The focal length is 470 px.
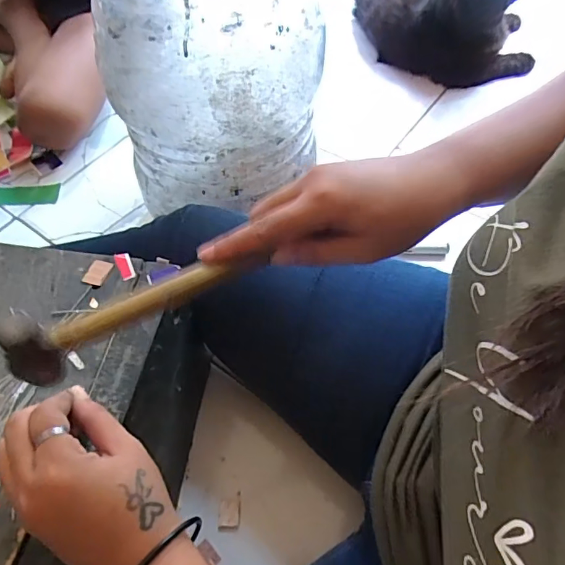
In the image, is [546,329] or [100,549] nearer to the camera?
[546,329]

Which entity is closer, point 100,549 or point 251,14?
point 100,549

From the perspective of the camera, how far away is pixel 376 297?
0.42 m

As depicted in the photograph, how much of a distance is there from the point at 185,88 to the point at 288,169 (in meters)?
0.17

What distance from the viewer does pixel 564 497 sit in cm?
15.5

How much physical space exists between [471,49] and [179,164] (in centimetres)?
62.2

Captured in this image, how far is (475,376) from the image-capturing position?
206 millimetres

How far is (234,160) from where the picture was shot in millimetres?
488

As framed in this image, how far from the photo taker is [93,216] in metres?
0.70

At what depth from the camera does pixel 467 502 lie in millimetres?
189

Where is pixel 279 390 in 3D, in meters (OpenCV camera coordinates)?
(-0.003, 0.103, 0.452)

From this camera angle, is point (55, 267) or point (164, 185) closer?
point (55, 267)

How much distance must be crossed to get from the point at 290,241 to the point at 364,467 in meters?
0.26

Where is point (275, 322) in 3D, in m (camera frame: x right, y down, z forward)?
(-0.007, 0.037, 0.436)

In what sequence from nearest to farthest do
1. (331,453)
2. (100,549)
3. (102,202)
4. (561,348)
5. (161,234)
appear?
(561,348)
(100,549)
(331,453)
(161,234)
(102,202)

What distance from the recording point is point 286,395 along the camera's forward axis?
17.77 inches

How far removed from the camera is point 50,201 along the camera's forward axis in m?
0.72

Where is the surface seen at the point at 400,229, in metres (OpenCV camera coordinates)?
(0.066, -0.030, 0.265)

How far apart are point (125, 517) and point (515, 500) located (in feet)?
0.63

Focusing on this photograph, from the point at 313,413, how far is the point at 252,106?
0.967 ft

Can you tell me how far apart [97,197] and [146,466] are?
1.816 feet

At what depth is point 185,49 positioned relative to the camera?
38.9cm

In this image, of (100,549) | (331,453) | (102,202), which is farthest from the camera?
(102,202)
